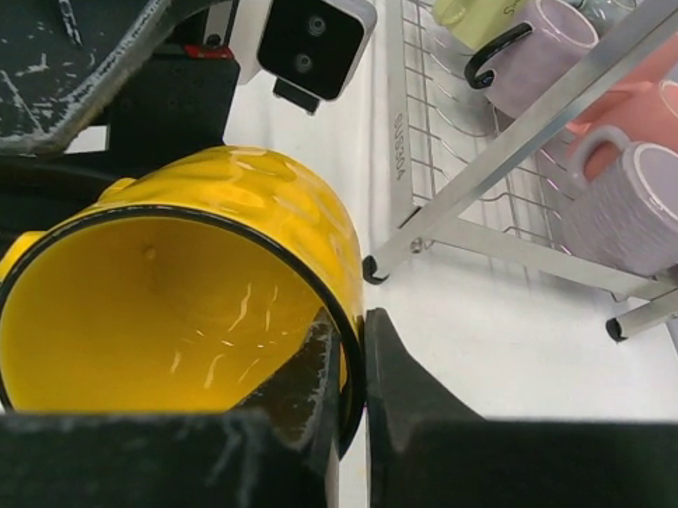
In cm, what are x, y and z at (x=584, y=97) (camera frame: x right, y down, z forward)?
(11.5, -7.4, 25.0)

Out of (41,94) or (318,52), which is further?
(318,52)

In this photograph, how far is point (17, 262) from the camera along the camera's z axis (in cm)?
12.0

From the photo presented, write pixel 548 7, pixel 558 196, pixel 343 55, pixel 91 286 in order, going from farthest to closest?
1. pixel 558 196
2. pixel 548 7
3. pixel 343 55
4. pixel 91 286

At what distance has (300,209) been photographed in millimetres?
146

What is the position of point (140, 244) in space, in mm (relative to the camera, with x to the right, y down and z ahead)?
(-63, -3, 175)

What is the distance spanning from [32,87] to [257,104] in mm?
356

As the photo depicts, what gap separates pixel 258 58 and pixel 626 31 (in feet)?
0.53

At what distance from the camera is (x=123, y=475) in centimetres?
3.3

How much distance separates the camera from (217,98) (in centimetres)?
22.7

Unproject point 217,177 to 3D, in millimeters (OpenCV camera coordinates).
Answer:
(-31, -20, 141)

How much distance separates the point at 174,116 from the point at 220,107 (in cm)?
2.0

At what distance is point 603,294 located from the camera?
0.53 metres

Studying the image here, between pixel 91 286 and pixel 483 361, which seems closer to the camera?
pixel 91 286

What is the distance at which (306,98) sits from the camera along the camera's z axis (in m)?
0.25

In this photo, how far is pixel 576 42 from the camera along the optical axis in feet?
1.53

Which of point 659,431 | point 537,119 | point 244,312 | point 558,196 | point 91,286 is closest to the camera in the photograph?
point 659,431

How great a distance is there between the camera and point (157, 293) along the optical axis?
185 millimetres

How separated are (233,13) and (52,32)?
97 mm

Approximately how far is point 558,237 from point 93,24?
0.49 meters

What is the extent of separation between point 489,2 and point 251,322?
1.493 feet

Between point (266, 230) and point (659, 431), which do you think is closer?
point (659, 431)

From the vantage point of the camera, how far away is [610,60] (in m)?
0.24
